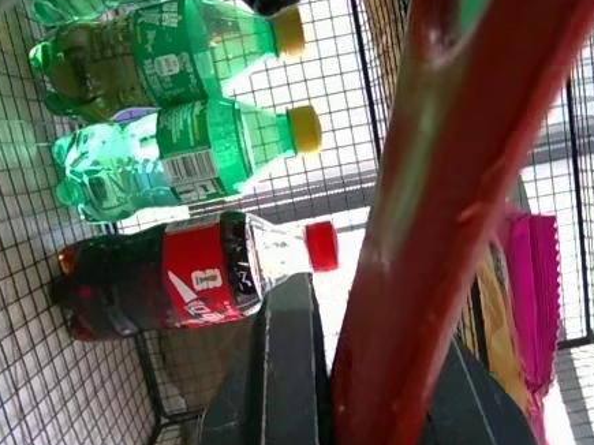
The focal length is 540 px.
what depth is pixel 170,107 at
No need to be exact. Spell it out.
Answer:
three hundred thirty-five millimetres
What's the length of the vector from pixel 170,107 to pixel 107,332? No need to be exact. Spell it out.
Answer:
one hundred forty-three millimetres
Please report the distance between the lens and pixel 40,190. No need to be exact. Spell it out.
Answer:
three hundred nineteen millimetres
